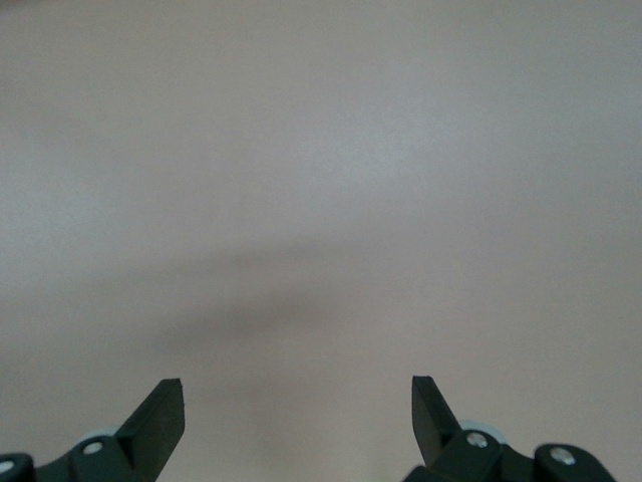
[request] Pixel <495, 113> is how far from the camera? In metres, please. Tell me briefly.
[reply] Depth: 0.581 metres.
[request] How far back from the lens is pixel <313, 448>? In metres, please. Tell me briefly.
[reply] About 0.657 metres from the camera.
[request] What is the distance between the camera and pixel <390, 184>? In metres, please. Answer in a sentence.
[reply] It's 0.598 metres away.
[request] What's the range from the camera to pixel <442, 318>? In metres, please. Tell me briefly.
[reply] Roughly 0.623 metres from the viewpoint.
